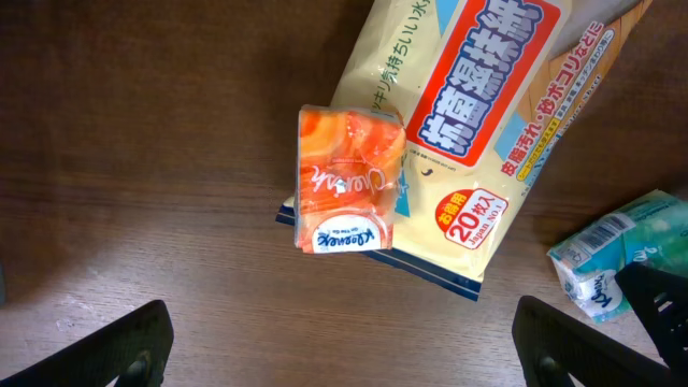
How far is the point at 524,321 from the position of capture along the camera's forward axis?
91 mm

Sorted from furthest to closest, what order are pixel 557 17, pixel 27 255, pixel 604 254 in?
pixel 27 255, pixel 604 254, pixel 557 17

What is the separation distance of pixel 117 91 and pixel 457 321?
27.2 centimetres

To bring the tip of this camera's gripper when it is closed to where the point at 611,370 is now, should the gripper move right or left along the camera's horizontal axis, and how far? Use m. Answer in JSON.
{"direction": "right", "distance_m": 0.049}

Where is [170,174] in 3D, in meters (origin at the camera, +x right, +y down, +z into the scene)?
(-0.115, -0.013, 0.229)

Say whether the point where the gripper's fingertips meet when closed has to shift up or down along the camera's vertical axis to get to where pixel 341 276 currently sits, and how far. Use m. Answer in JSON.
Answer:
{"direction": "down", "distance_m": 0.023}

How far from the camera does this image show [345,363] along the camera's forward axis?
0.850 ft

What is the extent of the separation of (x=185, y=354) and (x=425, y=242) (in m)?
0.20

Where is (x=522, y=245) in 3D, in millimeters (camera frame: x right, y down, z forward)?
(118, 34, 230)

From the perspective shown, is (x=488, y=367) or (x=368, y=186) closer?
(x=368, y=186)

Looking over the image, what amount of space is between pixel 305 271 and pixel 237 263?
1.90 inches

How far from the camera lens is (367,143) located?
172 millimetres

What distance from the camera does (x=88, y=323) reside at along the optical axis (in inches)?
10.22

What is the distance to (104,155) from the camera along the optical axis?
0.23 m

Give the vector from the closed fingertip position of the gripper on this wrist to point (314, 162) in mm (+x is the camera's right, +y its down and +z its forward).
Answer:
(-14, -49, 75)

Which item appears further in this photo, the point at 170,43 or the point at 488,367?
the point at 488,367

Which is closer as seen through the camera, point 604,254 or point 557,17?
point 557,17

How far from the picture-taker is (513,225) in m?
0.23

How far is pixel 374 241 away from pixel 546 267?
13.1cm

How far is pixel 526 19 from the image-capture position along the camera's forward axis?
16.5 centimetres

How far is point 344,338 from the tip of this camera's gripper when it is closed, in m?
0.17

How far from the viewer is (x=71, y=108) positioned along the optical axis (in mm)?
221

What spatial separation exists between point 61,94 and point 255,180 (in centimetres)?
13.3

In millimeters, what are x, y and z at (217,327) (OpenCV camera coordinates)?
(-94, 98, 256)

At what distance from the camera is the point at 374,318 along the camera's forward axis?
249mm

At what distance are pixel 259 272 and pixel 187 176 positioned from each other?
8.1cm

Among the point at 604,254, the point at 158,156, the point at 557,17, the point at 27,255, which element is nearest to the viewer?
the point at 557,17
